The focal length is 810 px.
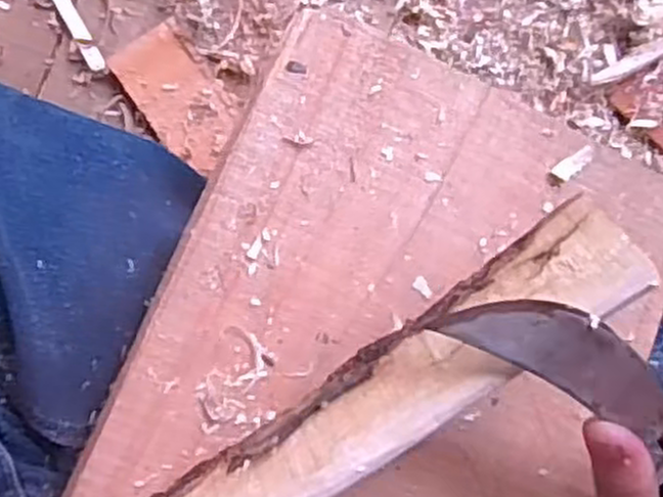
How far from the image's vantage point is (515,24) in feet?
1.65

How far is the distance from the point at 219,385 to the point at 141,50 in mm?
236

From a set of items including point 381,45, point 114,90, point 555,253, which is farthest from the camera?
point 114,90

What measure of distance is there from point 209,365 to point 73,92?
235 mm

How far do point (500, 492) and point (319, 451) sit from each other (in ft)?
0.38

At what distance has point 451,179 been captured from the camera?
0.33 meters

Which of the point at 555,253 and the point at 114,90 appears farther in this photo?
the point at 114,90

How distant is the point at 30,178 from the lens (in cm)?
28.9

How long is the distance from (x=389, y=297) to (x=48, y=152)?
0.464 feet

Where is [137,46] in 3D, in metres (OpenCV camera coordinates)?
(-0.112, -0.117, 0.456)

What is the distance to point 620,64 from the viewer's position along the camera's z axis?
50.7cm

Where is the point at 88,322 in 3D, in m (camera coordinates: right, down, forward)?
(-0.088, 0.026, 0.295)

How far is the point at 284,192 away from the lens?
308 millimetres

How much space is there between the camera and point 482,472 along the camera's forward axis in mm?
331

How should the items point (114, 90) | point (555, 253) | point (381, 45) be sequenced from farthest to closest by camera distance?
point (114, 90) > point (381, 45) > point (555, 253)

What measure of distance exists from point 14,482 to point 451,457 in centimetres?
16.3

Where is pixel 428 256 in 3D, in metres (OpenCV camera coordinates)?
(0.038, 0.003, 0.324)

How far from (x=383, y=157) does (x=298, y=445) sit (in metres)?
0.12

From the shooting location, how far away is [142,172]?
32.9 centimetres

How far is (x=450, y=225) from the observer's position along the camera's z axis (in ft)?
1.07

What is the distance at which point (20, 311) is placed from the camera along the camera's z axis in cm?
27.3
